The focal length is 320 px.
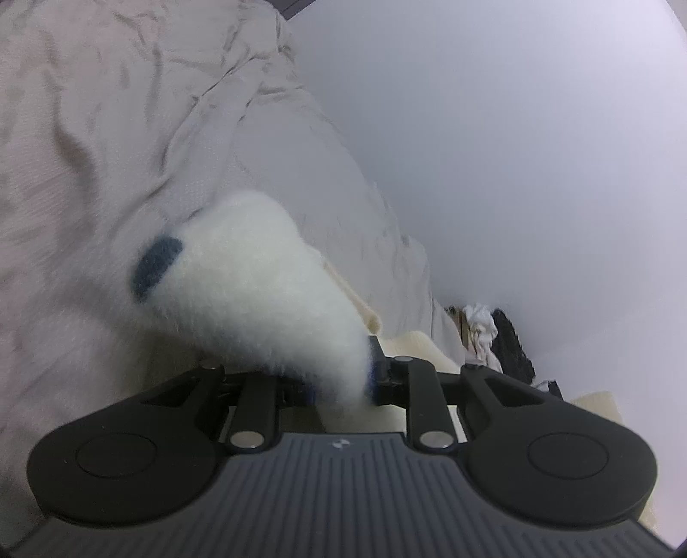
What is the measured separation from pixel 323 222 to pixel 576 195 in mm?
1208

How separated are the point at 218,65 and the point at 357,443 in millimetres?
672

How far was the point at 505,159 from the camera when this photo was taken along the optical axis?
1.178 m

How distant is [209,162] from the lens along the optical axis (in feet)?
1.290

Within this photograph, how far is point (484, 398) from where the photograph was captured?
0.074 m

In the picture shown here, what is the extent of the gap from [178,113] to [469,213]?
1.227m

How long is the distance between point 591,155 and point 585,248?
42.8 centimetres

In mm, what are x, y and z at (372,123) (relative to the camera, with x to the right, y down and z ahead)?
(160, -674, 1349)

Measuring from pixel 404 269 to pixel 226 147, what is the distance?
580mm

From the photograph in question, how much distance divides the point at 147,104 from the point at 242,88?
0.259m

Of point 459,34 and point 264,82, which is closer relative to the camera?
point 264,82

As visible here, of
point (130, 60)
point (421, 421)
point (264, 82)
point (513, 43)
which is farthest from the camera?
point (513, 43)

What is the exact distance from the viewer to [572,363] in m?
1.291

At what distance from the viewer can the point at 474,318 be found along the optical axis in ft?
4.214

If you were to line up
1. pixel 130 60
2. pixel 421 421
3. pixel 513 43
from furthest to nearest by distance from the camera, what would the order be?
1. pixel 513 43
2. pixel 130 60
3. pixel 421 421

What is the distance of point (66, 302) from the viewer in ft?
0.526

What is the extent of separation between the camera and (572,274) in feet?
3.902

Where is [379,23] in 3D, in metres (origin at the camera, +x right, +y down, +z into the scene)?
(0.200, -1.185, 1.185)

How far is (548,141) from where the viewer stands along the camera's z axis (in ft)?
3.536

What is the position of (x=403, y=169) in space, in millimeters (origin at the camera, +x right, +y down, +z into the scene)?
(296, -455, 1358)

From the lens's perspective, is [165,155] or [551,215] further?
[551,215]

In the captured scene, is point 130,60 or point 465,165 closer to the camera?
point 130,60

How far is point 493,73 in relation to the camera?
107.8cm
